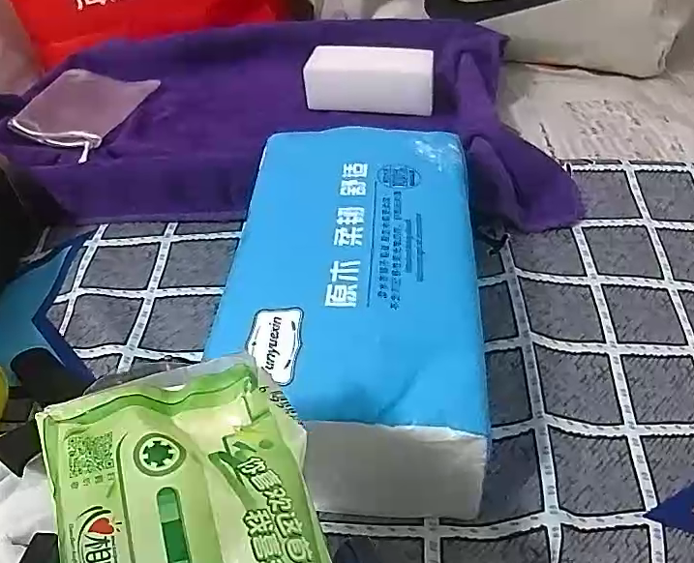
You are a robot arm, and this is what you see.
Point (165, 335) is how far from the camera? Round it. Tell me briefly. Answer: The range from the camera to point (165, 335) is 26 centimeters.
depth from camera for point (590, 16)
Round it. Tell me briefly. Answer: Point (590, 16) has a depth from the camera of 41 centimeters.
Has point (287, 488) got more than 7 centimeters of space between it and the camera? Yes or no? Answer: yes
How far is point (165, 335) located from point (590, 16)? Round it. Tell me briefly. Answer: The direct distance between point (165, 335) and point (590, 16) works out to 39 centimeters.
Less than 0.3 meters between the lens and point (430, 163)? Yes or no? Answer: yes
